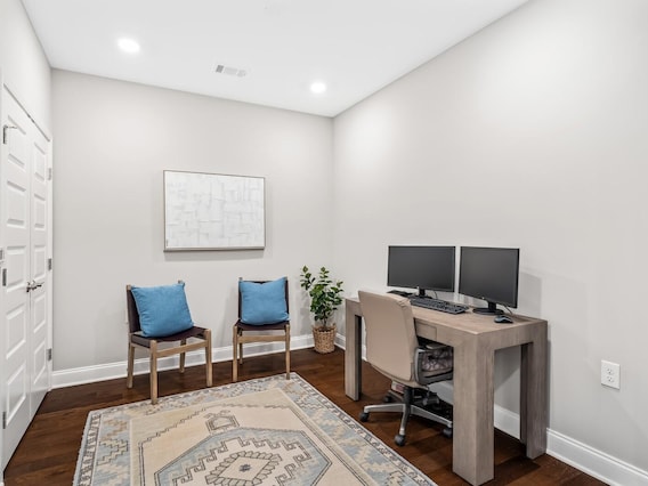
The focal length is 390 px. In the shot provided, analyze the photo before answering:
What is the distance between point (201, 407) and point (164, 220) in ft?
5.76

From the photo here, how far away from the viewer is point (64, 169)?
3255mm

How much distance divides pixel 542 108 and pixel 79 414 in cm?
368

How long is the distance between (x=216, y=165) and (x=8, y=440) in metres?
2.67

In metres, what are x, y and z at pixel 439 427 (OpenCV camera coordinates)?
(0.76, 1.22, 2.56)

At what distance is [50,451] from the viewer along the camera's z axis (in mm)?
2251

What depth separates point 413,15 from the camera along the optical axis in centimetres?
255

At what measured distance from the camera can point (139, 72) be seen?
3319mm

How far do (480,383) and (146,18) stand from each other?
9.97 ft

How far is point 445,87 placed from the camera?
3013mm

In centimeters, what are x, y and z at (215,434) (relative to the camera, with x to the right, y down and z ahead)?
(-69, 121, 242)

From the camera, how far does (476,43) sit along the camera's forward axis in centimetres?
274

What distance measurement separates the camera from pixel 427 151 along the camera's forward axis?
3197mm

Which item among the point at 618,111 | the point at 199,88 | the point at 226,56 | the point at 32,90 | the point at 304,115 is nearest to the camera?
the point at 618,111

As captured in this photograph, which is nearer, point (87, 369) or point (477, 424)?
point (477, 424)

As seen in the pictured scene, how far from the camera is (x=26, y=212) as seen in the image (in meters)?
2.45

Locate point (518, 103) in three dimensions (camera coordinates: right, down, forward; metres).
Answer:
(1.24, -0.89, 2.47)

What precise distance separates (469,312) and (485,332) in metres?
0.51

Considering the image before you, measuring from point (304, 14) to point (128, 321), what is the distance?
9.04 feet

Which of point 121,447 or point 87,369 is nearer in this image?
point 121,447

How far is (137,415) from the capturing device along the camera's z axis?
2685mm

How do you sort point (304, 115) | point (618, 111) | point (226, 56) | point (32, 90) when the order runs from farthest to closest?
point (304, 115) > point (226, 56) > point (32, 90) > point (618, 111)

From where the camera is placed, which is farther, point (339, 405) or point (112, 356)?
point (112, 356)
